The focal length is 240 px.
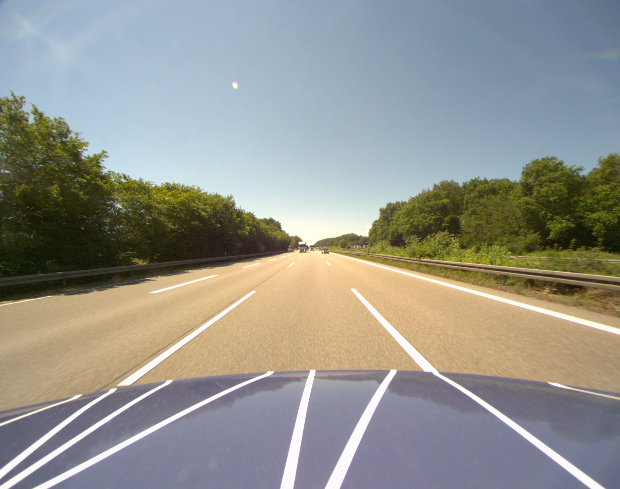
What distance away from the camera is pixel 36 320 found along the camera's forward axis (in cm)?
624

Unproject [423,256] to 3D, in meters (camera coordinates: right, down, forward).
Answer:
(6.96, 0.78, 14.49)

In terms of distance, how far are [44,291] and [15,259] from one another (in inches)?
72.6

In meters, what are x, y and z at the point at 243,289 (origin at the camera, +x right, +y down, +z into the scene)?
(-2.75, 1.89, 9.88)

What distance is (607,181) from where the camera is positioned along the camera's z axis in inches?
1418

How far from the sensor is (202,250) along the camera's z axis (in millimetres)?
27879

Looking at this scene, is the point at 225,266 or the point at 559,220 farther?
the point at 559,220

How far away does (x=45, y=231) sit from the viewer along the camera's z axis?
1168cm

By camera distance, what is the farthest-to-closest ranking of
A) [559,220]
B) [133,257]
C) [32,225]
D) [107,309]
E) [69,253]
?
[559,220] > [133,257] > [69,253] > [32,225] > [107,309]

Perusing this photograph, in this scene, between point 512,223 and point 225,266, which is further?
point 512,223

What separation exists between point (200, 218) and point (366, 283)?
63.1 feet

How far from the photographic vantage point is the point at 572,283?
5.98 meters

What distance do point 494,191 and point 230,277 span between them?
5781 cm

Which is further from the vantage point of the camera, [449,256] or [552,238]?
[552,238]

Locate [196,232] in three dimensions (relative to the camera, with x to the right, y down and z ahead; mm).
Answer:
(-12984, -1373, 27565)

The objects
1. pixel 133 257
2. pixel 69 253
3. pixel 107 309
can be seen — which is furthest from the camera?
pixel 133 257

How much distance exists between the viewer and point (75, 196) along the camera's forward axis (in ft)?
37.3

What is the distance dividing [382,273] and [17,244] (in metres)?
17.1

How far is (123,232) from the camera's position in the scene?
16.8m

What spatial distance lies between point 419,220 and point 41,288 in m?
63.3

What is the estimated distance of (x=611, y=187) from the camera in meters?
35.6

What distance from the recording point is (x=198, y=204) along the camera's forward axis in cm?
2544

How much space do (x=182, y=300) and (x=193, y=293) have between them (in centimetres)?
135
